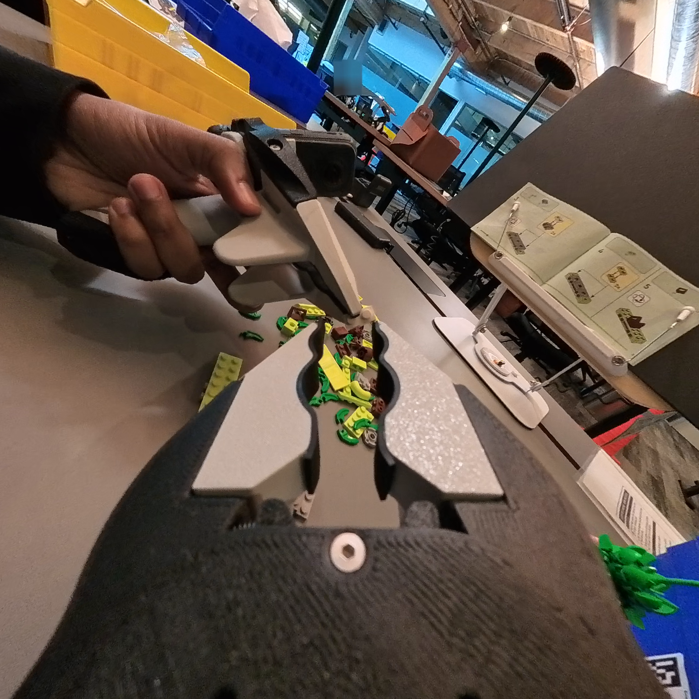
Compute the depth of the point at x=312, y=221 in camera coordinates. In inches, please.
Roughly 5.9 in.
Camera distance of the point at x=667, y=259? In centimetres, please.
Maybe 34.0 cm.
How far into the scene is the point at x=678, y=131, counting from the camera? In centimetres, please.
I'd estimate 36.6 cm.
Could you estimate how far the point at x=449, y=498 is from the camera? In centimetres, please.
It's about 6.3 cm away.
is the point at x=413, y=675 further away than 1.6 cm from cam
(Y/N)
Y
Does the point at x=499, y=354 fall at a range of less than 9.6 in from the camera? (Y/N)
N
